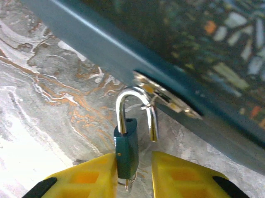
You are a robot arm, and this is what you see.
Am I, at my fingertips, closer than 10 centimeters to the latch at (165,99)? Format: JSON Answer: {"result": true}
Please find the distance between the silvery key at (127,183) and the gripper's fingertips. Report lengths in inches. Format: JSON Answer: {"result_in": 0.5}
